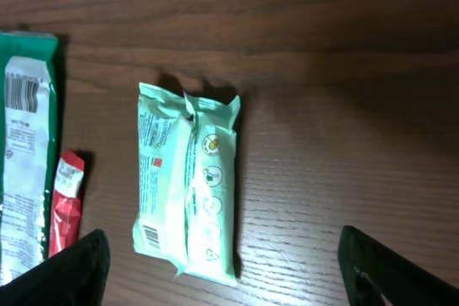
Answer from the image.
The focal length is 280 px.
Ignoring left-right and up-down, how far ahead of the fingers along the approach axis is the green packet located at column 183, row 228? The green packet located at column 183, row 228: 73 millimetres.
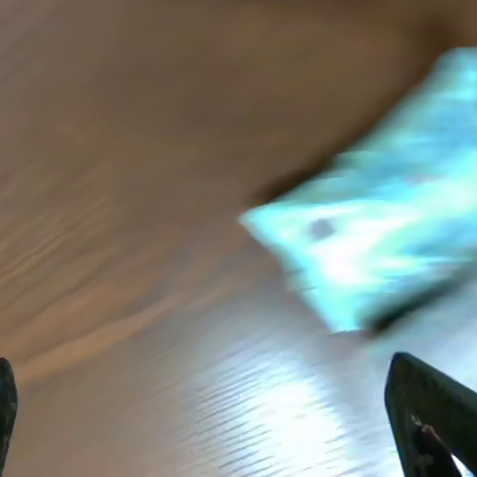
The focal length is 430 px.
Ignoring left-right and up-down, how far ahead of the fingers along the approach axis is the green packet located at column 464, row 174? The green packet located at column 464, row 174: 116 millimetres.
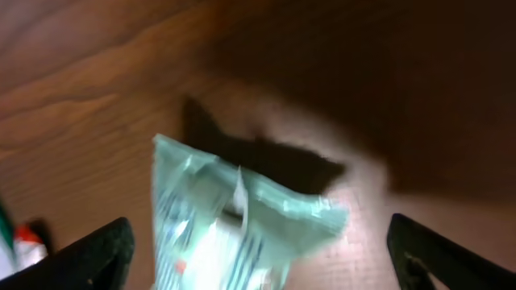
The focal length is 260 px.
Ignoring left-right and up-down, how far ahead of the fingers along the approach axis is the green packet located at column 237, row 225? The green packet located at column 237, row 225: 8 millimetres.
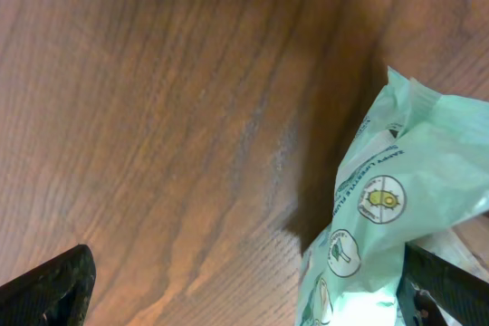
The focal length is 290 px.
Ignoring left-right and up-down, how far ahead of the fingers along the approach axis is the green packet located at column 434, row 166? The green packet located at column 434, row 166: 7 millimetres.
